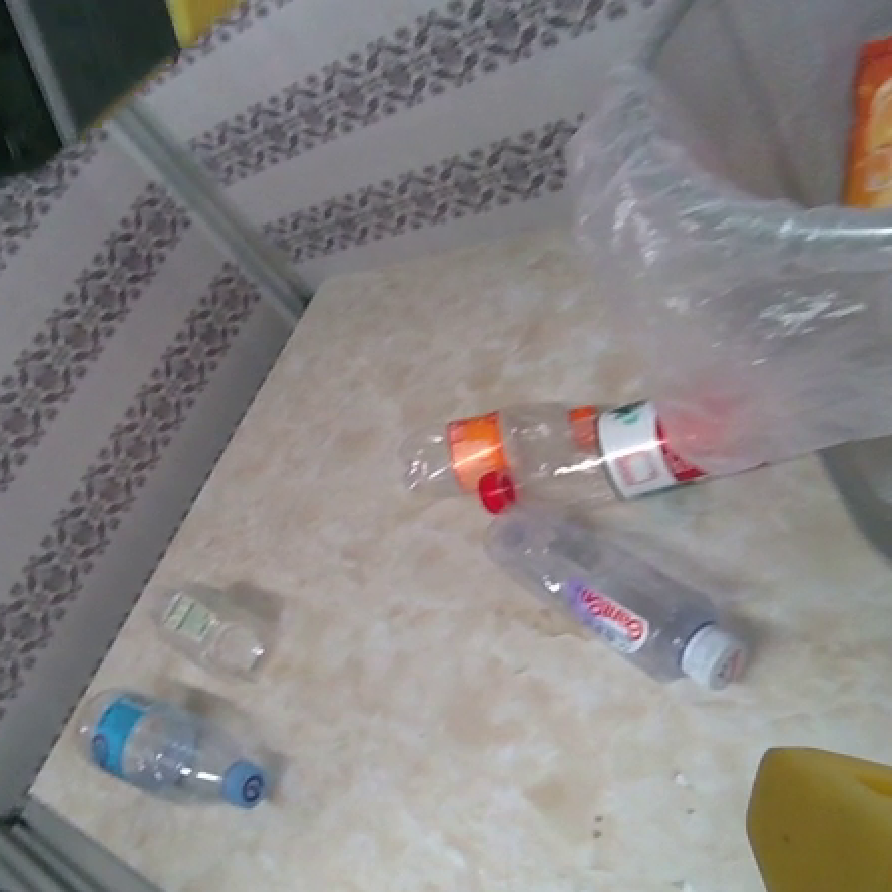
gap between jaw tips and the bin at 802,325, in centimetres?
Approximately 22.4 centimetres
